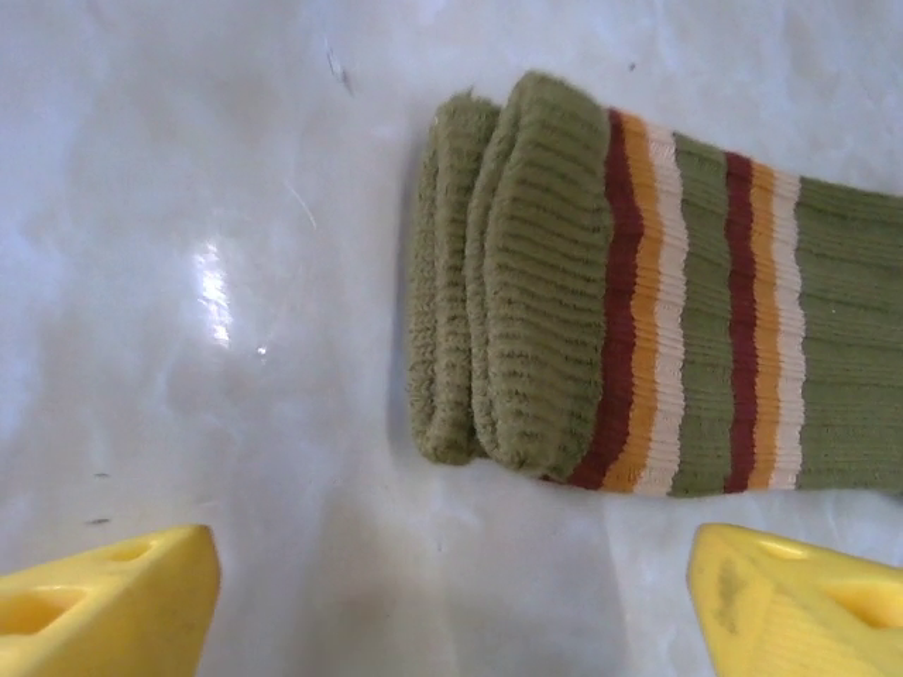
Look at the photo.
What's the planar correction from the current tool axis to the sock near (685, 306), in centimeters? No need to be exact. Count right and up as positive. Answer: (+6, +2)
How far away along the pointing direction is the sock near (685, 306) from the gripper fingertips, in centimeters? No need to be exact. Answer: 6
